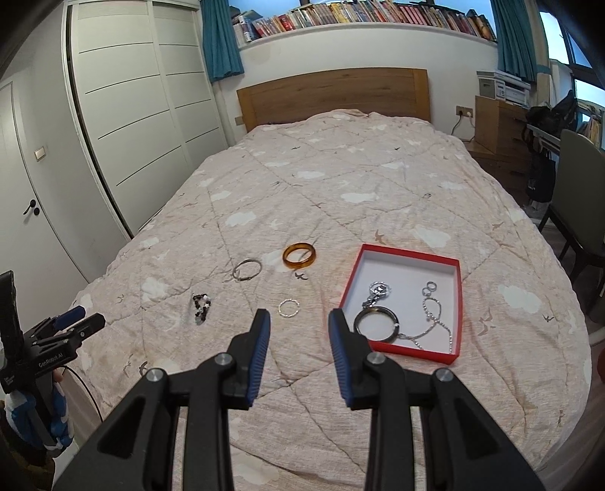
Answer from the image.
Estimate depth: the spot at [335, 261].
48 centimeters
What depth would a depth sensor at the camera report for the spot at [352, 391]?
7 centimeters
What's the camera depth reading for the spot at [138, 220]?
111 centimeters
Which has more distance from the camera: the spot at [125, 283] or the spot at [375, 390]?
The spot at [125, 283]
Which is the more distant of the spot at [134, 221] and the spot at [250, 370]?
The spot at [134, 221]
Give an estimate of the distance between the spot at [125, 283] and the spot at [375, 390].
74 centimeters
